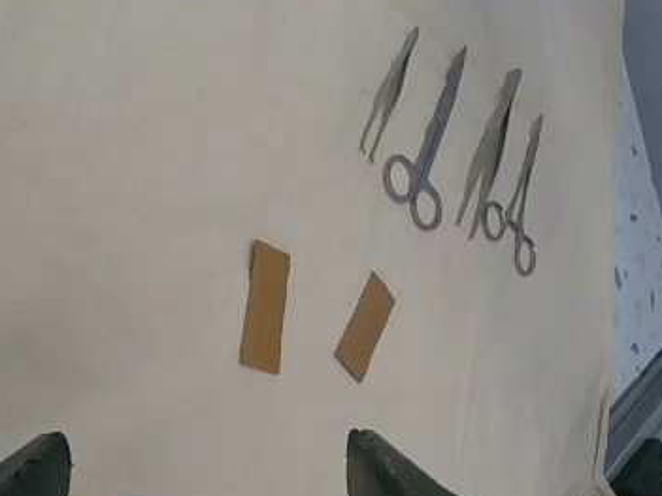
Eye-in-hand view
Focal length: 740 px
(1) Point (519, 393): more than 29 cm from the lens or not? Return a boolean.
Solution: True
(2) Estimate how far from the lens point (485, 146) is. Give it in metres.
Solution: The depth is 0.51 m.
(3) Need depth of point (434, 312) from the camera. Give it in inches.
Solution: 17 in, roughly.
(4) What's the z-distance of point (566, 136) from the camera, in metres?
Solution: Roughly 0.60 m.
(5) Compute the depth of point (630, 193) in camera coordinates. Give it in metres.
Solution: It's 0.69 m away.
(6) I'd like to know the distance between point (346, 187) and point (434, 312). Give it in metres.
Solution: It's about 0.10 m.
